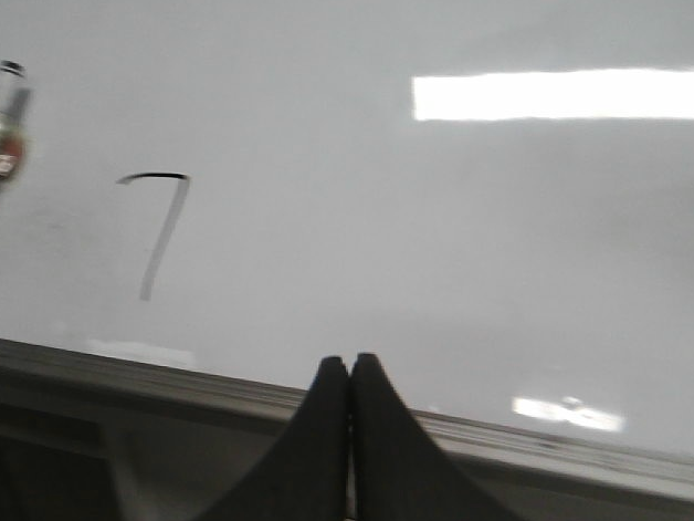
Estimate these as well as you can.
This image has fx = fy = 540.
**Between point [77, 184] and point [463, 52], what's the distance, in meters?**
approx. 0.272 meters

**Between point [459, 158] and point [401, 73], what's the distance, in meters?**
approx. 0.068 meters

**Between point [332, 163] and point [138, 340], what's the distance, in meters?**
approx. 0.162 meters

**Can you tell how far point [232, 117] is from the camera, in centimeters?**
approx. 35.7 centimeters

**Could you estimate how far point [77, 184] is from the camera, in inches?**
approx. 14.9 inches

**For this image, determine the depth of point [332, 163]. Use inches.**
approx. 13.0 inches

